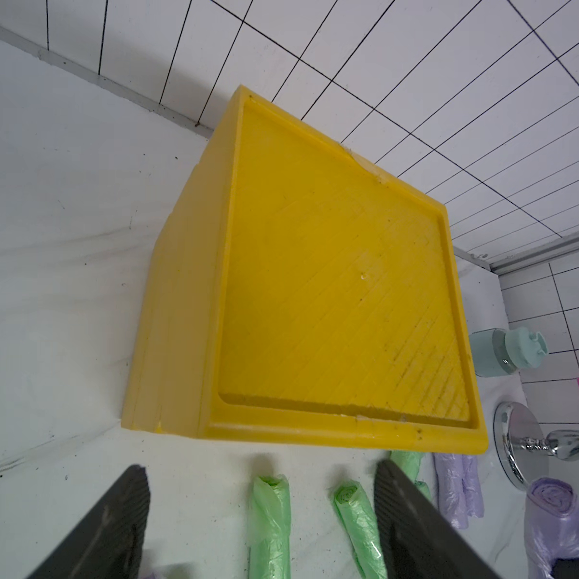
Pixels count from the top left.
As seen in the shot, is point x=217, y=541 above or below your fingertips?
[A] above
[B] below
B

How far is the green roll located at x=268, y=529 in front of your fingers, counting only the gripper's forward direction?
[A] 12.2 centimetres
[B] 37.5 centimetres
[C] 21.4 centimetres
A

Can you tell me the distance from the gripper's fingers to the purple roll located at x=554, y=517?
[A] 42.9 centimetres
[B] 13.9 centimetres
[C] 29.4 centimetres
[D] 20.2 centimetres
C

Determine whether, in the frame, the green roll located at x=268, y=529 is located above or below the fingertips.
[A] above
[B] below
B

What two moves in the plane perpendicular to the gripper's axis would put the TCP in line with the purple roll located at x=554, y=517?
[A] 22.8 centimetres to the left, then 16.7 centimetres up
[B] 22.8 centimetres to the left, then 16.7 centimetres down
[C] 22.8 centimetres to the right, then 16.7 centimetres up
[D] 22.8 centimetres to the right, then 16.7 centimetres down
D

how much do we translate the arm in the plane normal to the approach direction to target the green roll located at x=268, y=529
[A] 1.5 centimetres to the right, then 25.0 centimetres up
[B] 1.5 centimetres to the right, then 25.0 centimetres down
B

